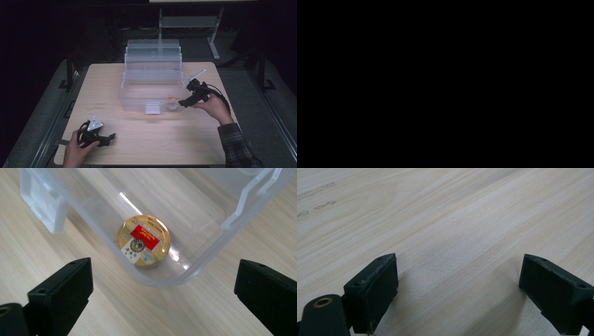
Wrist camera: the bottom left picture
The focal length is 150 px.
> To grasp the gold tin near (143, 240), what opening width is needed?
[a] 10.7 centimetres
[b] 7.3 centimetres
b
